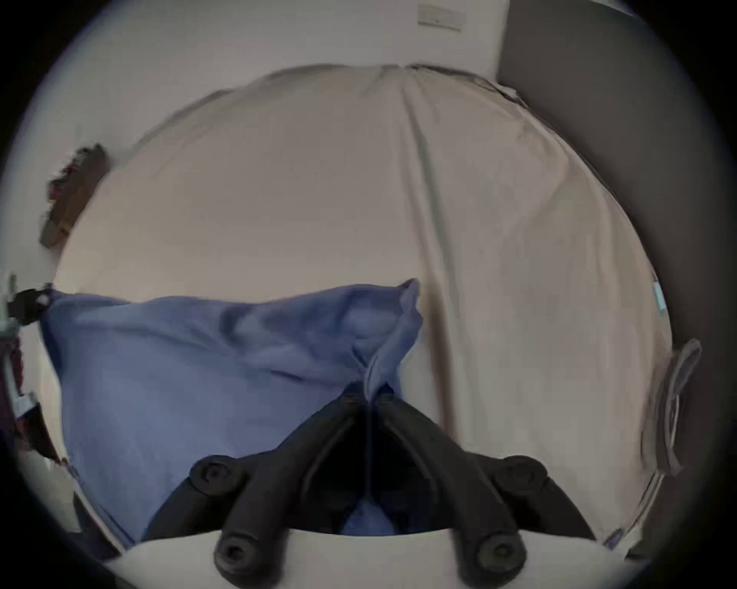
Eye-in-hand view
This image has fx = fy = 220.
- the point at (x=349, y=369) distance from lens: 12.1 cm
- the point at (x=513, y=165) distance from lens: 21.0 cm
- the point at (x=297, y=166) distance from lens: 19.8 cm
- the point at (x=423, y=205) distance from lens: 17.2 cm
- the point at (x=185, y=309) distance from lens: 12.9 cm
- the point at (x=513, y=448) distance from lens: 9.7 cm
